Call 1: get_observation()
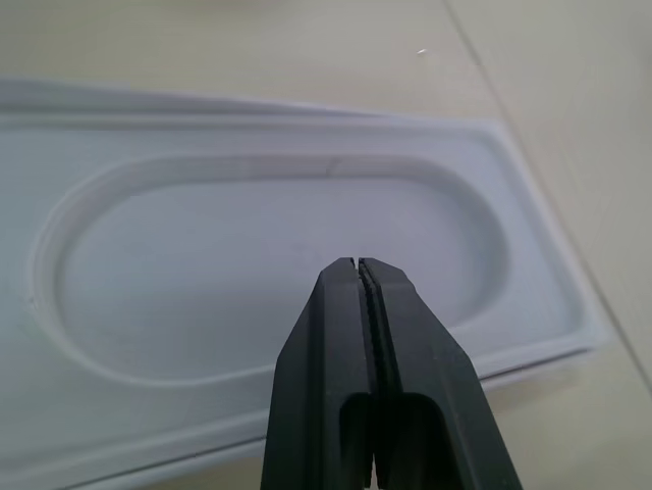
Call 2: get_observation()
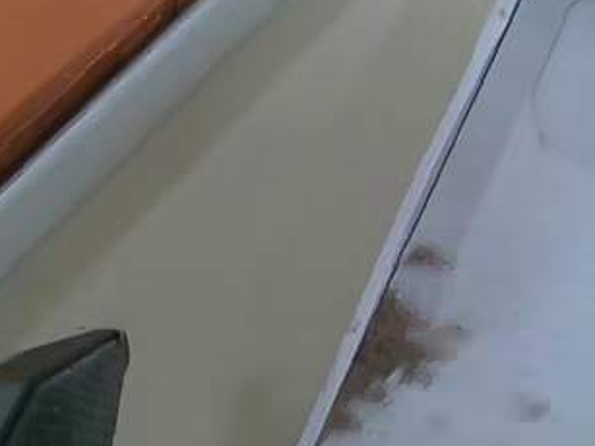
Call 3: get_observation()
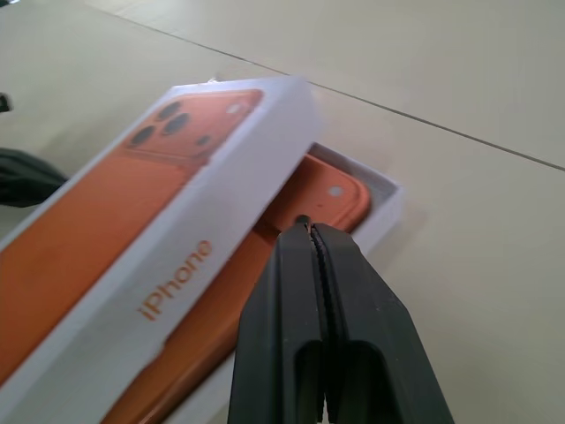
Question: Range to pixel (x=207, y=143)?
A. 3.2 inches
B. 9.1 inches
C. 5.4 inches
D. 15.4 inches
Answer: C. 5.4 inches

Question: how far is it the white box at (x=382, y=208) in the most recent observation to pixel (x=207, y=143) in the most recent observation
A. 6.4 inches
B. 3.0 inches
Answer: B. 3.0 inches

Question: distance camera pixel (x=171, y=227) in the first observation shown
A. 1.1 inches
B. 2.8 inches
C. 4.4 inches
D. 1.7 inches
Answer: C. 4.4 inches

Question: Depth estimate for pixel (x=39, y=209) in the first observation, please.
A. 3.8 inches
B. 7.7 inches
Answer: A. 3.8 inches

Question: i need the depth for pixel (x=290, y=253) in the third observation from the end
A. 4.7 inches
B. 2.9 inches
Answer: A. 4.7 inches

